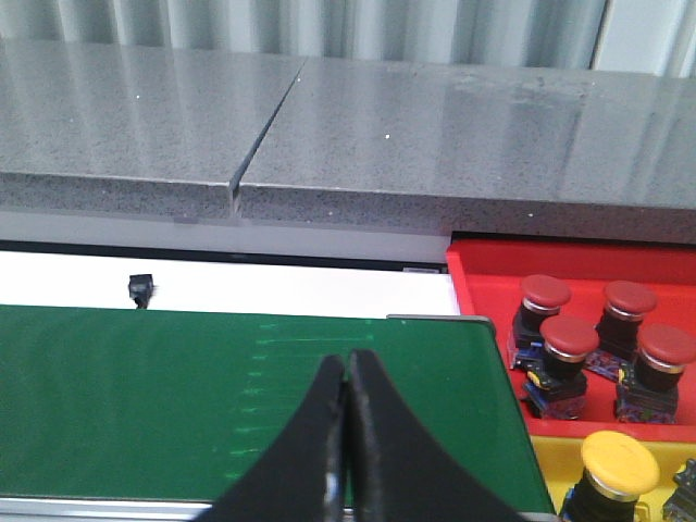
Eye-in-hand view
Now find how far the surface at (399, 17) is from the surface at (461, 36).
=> Approximately 0.12 m
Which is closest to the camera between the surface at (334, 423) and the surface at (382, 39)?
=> The surface at (334, 423)
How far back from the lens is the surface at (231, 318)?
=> Approximately 0.38 m
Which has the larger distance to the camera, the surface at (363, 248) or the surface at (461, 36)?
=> The surface at (461, 36)
